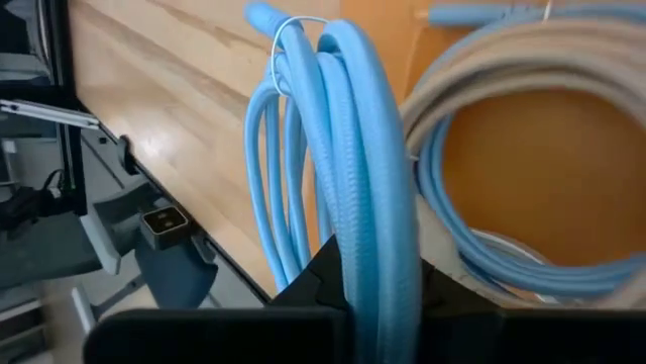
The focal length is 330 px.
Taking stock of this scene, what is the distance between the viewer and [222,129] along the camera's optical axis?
1.149ft

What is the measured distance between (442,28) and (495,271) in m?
0.128

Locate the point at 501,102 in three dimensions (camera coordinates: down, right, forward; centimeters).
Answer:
(-3.8, 8.2, 14.9)

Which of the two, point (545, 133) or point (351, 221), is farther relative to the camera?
point (545, 133)

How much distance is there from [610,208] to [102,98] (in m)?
0.693

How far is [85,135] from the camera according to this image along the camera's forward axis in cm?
69.5

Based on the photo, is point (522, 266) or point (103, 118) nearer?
point (522, 266)

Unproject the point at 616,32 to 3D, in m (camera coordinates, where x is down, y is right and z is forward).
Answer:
(-0.054, 0.104, 0.115)

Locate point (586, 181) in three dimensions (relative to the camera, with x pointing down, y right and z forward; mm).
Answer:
(-1, 114, 139)

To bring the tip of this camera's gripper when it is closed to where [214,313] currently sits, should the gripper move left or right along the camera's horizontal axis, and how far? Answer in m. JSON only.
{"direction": "left", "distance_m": 0.022}

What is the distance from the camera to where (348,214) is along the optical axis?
6.3 centimetres

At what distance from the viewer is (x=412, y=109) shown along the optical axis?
0.503 ft

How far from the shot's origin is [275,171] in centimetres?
16.6

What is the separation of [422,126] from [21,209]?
843 millimetres

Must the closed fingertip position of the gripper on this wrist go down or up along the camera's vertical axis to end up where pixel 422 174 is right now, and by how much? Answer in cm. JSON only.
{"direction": "up", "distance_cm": 2.4}

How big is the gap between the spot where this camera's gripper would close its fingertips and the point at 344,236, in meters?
0.046

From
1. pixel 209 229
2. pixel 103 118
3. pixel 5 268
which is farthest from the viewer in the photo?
pixel 5 268

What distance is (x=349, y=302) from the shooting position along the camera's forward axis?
62 millimetres

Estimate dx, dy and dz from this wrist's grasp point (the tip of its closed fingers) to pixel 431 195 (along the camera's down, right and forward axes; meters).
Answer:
(-0.013, 0.045, 0.058)

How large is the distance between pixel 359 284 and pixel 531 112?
0.129 metres

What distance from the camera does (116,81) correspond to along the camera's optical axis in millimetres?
510

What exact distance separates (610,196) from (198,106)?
0.367 m

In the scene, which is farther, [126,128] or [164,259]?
[164,259]

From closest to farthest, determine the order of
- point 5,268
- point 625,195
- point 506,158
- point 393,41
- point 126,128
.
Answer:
point 625,195
point 506,158
point 393,41
point 126,128
point 5,268

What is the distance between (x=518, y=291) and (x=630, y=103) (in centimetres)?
8.6

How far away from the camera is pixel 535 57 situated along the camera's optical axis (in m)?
0.125

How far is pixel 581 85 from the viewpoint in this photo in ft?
0.396
